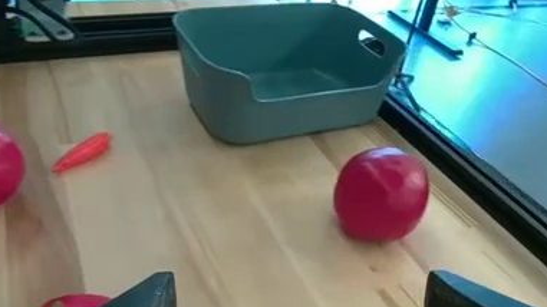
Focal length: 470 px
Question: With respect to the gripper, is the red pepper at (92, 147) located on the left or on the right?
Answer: Left.

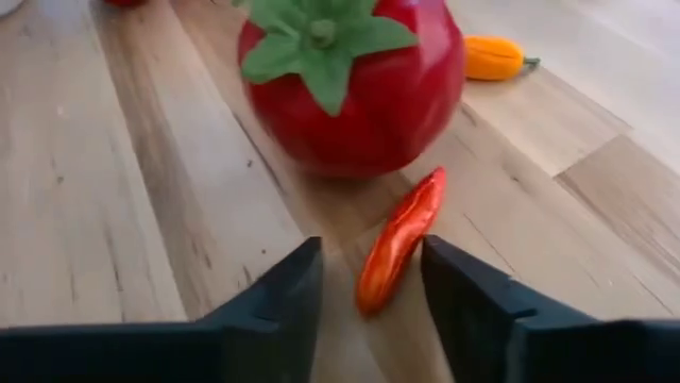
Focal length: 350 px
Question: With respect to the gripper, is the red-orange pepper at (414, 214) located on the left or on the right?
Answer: Right.

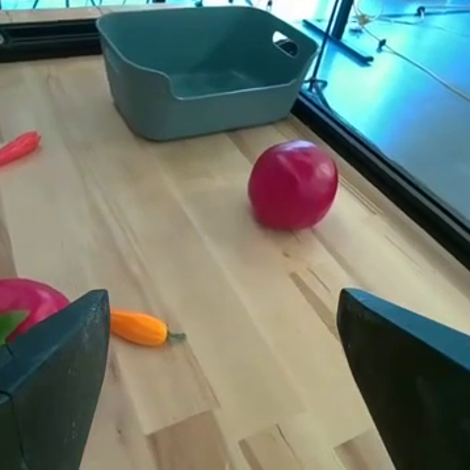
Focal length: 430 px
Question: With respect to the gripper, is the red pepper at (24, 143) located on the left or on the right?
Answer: Left.

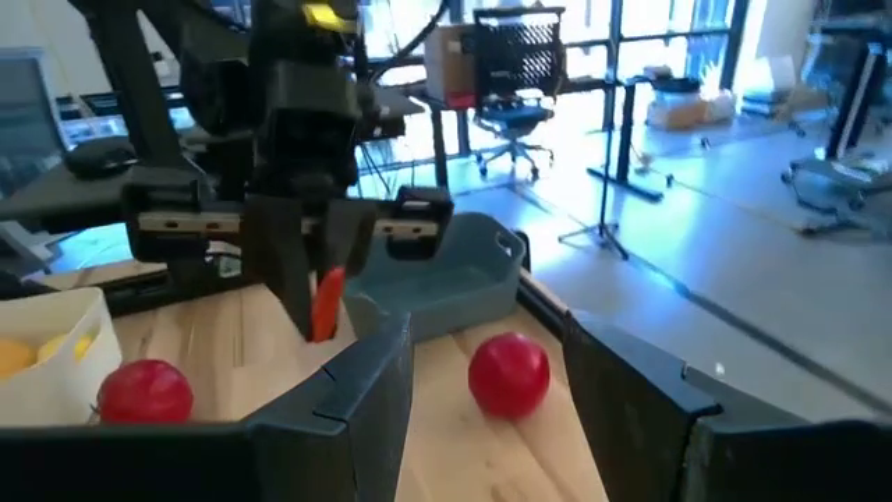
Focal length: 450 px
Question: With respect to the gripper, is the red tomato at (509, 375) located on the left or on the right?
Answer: Right.

